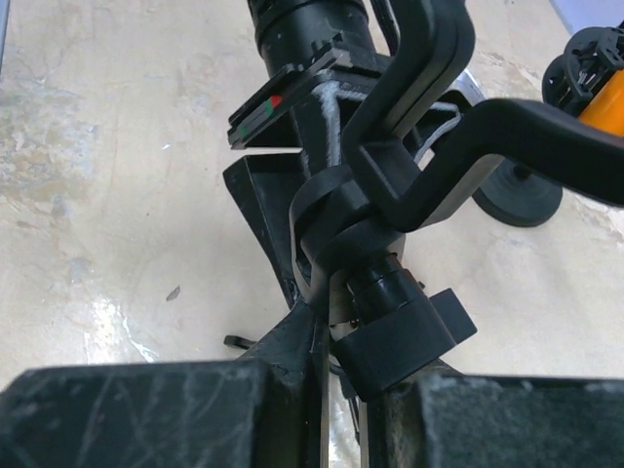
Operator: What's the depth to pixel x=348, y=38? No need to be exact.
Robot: 19 cm
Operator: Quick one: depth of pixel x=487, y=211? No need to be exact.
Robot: 42 cm
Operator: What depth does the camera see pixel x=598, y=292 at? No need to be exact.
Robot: 40 cm
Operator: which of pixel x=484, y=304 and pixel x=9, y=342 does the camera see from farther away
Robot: pixel x=484, y=304
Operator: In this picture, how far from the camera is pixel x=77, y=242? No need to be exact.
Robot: 36 cm
